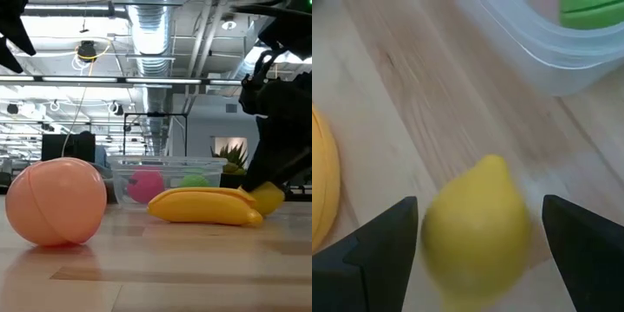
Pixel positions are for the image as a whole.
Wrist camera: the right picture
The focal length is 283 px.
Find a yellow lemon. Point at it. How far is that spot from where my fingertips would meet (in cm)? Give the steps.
Where the fingertips would meet: at (482, 205), depth ≈ 10.9 cm
Yellow lemon: at (476, 229), depth ≈ 9.6 cm
Forward = object depth - fingertip depth = 9.6 - 10.9 = -1.3 cm
Right of the fingertips ≈ -0.3 cm
Down from the fingertips ≈ 0.6 cm
Straight-line distance = √(forward² + right² + down²) = √((-1.3)² + (-0.3)² + 0.6²) = 1.5 cm
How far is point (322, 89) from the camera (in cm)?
17.3
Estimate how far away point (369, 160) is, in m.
0.15
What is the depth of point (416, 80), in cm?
16.4
